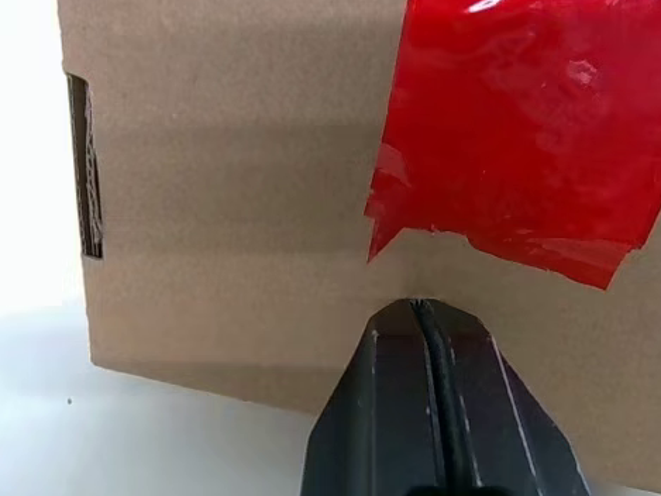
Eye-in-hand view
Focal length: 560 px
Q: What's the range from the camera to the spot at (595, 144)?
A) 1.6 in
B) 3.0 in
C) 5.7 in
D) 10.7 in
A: B
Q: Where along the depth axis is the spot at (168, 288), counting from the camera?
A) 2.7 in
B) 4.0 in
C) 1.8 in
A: B
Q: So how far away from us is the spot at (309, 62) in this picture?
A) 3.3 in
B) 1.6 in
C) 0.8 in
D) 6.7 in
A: A
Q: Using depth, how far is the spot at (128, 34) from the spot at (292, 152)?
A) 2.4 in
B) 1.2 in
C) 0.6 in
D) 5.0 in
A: B
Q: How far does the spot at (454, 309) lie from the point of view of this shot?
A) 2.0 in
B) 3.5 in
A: B
